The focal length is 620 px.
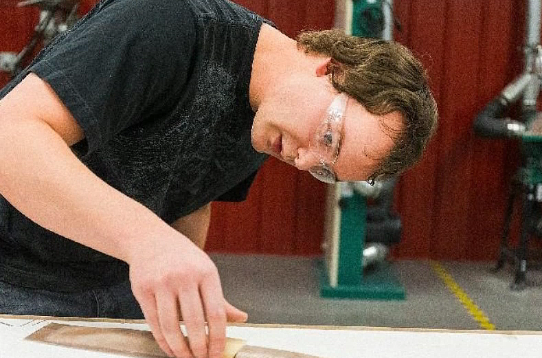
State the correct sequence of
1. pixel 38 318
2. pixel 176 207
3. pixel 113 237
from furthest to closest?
pixel 176 207, pixel 38 318, pixel 113 237

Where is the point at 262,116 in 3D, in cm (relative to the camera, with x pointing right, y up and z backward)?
(-2, 11, -106)

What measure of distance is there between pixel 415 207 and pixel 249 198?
112 centimetres

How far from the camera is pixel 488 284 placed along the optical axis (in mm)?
3664

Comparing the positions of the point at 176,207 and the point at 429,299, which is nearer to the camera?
the point at 176,207

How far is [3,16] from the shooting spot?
4006mm

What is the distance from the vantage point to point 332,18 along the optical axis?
4012 mm

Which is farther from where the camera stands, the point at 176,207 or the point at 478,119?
the point at 478,119

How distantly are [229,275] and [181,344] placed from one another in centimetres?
290

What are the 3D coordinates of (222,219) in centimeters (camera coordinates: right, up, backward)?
(-33, -27, -416)

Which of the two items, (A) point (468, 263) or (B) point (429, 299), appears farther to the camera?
(A) point (468, 263)

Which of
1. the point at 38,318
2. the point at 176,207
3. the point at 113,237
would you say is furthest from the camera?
the point at 176,207

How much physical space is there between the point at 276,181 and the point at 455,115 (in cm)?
127

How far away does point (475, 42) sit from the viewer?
13.3ft

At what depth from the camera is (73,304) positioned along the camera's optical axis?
4.03 feet

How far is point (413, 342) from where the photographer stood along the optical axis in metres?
1.03

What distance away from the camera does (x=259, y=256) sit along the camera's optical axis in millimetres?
4163

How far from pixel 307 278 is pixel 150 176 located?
8.85ft

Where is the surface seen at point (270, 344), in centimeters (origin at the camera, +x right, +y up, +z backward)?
(0, -27, -99)

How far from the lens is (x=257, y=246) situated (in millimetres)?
4199

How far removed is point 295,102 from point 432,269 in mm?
3227

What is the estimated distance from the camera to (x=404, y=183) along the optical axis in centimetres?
413

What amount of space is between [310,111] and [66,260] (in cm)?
57
